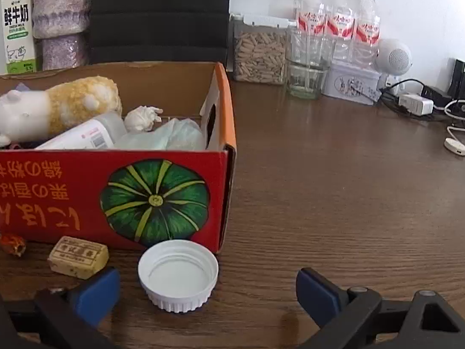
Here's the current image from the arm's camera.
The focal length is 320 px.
**Would an on-camera flash light the plush toy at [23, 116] less strongly than the white plastic bottle at [340, 18]?**
No.

**Suppose this picture is shown in a mirrored, selfie-style preview. Does the white bottle cap at [177, 272] appear on the right or left side of the plush toy?**
Left.

**Hit the plush toy from its right side, as seen in the image: would it move toward the picture's middle?**
No.

**If the camera image is displayed rotated a half-turn, which side, left or right, would the white bottle cap at [177, 272] be on relative to the white plastic bottle at [340, 18]?**
Right.

**Leaving out the nearer of the plush toy and the white plastic bottle at [340, 18] to the camera, is the white plastic bottle at [340, 18] the one left?**
Yes.

